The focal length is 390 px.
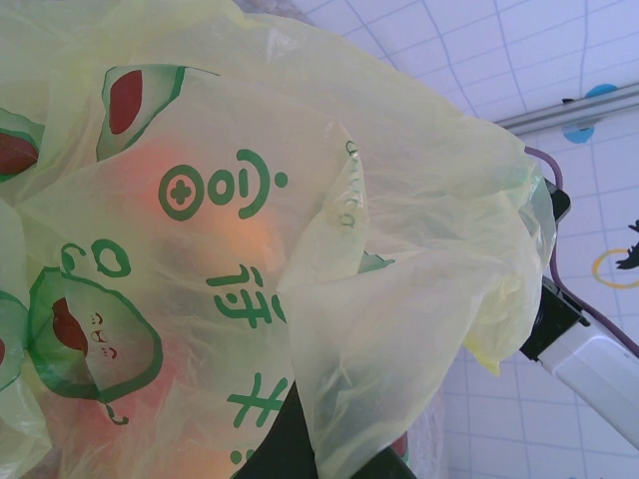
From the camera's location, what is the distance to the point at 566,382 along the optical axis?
0.33 m

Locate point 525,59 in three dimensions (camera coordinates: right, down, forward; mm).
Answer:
(315, -277, 589)

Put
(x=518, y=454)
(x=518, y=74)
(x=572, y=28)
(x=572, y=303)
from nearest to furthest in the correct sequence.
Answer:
(x=572, y=303)
(x=572, y=28)
(x=518, y=74)
(x=518, y=454)

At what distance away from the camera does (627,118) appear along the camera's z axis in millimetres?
668

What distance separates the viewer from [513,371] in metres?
0.69

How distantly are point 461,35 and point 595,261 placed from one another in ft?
1.44

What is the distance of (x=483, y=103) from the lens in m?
0.70

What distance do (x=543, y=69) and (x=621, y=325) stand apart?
1.407 feet

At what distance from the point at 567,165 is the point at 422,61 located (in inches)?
13.61

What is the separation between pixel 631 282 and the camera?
0.63m

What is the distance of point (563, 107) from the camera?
70.0 centimetres

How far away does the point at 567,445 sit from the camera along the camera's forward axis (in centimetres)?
63.5

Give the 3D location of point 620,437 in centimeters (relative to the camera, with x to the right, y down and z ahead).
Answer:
(46.7, 30.3, 59.9)

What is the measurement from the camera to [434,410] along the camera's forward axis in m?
0.66

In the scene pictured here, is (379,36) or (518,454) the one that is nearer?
(379,36)

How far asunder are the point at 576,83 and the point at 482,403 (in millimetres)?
578

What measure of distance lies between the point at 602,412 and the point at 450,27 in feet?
1.57

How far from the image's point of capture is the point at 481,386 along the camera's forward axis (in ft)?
2.35

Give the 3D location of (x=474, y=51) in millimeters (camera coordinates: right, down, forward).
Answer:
(230, -279, 570)

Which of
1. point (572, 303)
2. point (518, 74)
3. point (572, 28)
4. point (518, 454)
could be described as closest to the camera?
point (572, 303)

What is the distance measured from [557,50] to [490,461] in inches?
26.96

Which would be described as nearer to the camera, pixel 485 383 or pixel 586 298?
pixel 586 298

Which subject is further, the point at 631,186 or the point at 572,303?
the point at 631,186
